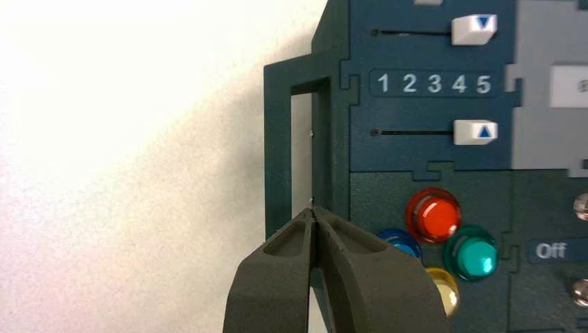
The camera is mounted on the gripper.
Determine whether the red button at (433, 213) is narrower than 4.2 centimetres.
yes
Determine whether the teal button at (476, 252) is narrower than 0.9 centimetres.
no
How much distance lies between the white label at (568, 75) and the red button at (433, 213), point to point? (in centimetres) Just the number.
11.9
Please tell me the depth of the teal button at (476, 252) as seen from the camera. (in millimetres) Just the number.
166
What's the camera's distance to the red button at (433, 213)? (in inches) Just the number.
6.4
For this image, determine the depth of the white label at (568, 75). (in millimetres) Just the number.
177
